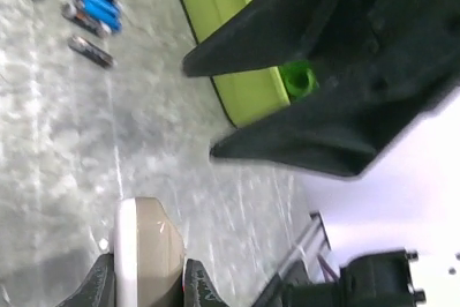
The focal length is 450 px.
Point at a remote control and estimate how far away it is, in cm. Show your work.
Location: (144, 238)
Edge pixels: (115, 283), (181, 283)
Size in the image = 181 - 115 = 66 px
Real size ~ 1.8 cm
Depth = focal length * real size / size in the image = 450 * 1.8 / 66 = 12.3 cm
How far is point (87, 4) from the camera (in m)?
0.333
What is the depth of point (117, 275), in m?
0.124
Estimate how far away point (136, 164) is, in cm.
35.6
